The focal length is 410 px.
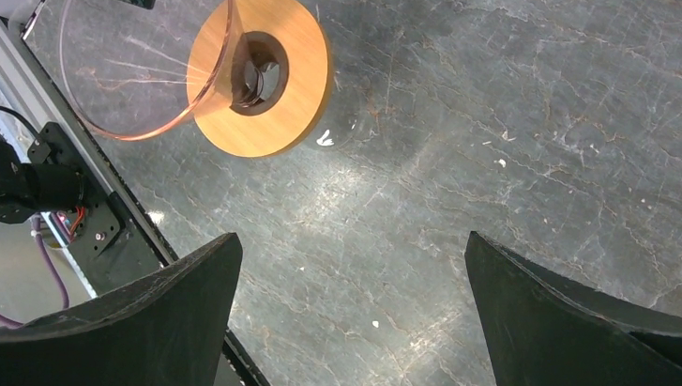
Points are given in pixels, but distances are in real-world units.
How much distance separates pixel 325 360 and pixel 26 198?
1.271 ft

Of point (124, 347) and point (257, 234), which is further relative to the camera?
point (257, 234)

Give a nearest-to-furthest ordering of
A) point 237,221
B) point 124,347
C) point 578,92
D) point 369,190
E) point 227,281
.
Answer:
point 124,347 < point 227,281 < point 578,92 < point 369,190 < point 237,221

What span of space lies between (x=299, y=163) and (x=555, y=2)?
0.951ft

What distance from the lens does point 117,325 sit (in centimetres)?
7.5

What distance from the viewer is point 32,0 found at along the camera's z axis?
0.628m

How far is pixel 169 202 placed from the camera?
51.6cm

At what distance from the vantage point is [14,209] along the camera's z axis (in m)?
0.469

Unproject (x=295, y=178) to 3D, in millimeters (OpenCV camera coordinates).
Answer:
(-50, -15, 449)

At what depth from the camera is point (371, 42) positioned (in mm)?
414

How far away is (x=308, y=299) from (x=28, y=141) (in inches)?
19.33

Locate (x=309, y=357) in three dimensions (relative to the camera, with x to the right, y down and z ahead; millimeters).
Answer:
(-35, 181, 446)

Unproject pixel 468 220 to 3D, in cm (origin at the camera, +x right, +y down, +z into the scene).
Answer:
(12.2, 2.6, 38.1)

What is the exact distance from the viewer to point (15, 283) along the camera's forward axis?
0.622 metres

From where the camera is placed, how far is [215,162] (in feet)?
1.604

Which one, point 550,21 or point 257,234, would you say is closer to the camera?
point 550,21

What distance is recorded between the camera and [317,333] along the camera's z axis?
1.451ft

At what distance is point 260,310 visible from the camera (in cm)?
46.8

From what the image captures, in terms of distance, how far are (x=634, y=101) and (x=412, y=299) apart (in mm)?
265

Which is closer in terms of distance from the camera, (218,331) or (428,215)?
(218,331)

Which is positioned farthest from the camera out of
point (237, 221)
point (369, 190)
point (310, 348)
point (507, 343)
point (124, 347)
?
point (237, 221)

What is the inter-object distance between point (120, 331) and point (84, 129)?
1.982 feet

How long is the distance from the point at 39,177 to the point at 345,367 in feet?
1.410
